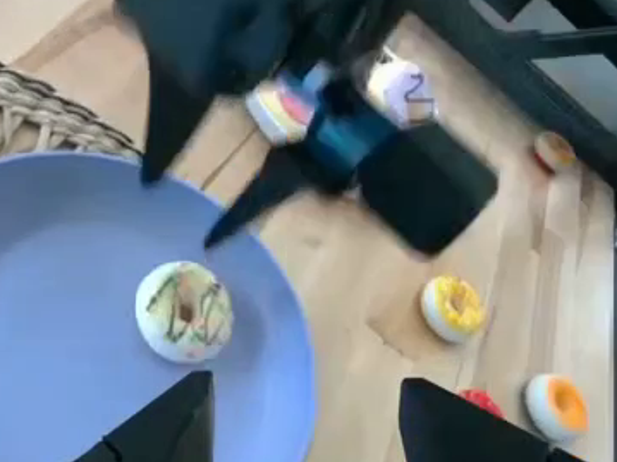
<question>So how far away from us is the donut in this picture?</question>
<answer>About 0.268 meters</answer>
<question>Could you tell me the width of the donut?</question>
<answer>About 0.048 meters</answer>
